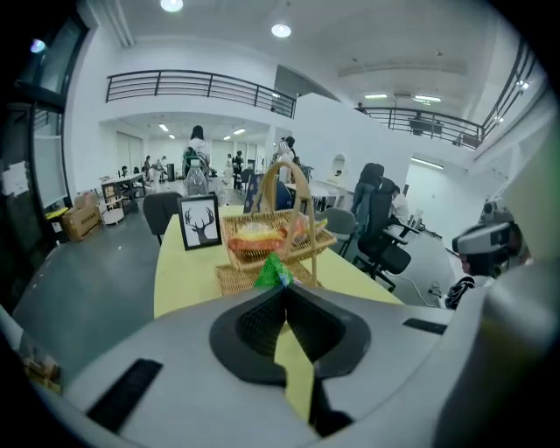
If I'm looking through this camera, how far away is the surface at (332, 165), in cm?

343.5

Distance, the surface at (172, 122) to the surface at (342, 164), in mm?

5549

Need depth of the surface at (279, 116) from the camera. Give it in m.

3.898

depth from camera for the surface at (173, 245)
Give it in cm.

47.8

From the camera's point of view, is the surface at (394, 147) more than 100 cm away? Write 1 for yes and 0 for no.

1

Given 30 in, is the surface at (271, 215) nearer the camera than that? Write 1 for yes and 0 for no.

1

